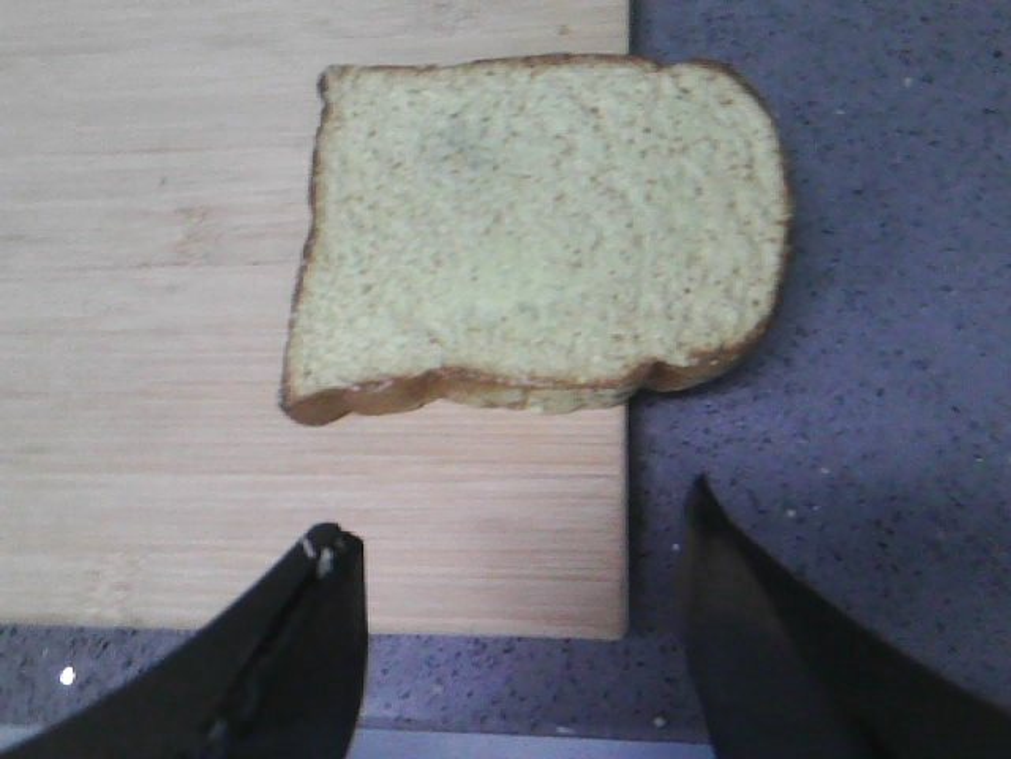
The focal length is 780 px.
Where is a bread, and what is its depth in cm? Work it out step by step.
Pixel: (545, 233)
Opposite edges: (307, 245), (787, 223)
Size in pixels = sqrt((787 - 307)**2 + (245 - 223)**2) = 481 px
Real size ~ 13.8 cm
Distance from the camera = focal length * real size / size in pixels = 780 * 13.8 / 481 = 22.4 cm
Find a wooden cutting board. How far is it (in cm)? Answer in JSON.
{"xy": [160, 481], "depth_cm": 22.9}
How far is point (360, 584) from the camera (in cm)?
11.3
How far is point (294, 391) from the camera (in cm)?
21.6
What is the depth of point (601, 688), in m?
0.21
